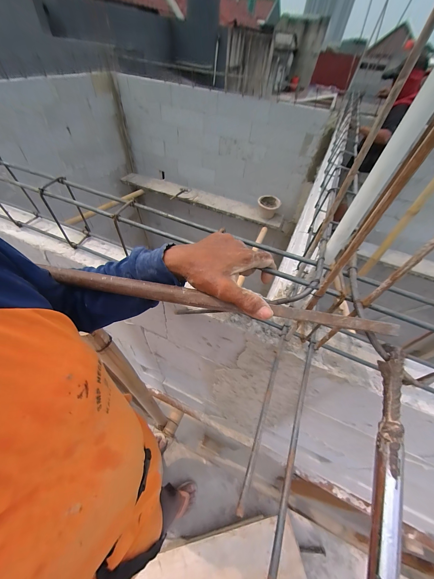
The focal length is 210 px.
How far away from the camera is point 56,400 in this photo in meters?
0.178

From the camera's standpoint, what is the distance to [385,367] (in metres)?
0.257

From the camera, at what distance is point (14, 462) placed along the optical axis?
0.146 m

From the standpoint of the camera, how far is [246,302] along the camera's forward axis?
233mm

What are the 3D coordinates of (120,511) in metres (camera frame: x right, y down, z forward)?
(-0.128, 0.295, 0.280)

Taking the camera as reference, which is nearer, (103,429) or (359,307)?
(103,429)

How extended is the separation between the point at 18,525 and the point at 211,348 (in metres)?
0.390

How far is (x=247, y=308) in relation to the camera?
23.5cm

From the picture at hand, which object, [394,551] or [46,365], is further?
[394,551]

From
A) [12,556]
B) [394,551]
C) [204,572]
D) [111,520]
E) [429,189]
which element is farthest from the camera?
[429,189]

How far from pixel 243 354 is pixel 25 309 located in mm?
377

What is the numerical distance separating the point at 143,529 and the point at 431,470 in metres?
0.641

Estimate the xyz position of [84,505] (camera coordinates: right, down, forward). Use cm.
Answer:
(-12.9, 21.0, 20.4)

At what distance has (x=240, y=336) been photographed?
0.415 meters

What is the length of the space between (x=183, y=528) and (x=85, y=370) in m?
1.359

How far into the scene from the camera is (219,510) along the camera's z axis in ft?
3.562

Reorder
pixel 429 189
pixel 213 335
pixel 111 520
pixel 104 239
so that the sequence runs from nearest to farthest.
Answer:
pixel 111 520 → pixel 213 335 → pixel 104 239 → pixel 429 189

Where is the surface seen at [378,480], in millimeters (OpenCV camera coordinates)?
(176, 209, 230)

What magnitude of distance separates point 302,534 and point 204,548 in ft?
1.659

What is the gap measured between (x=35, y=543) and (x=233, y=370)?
0.429 metres

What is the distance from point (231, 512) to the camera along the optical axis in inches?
42.66

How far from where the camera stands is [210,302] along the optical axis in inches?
9.99
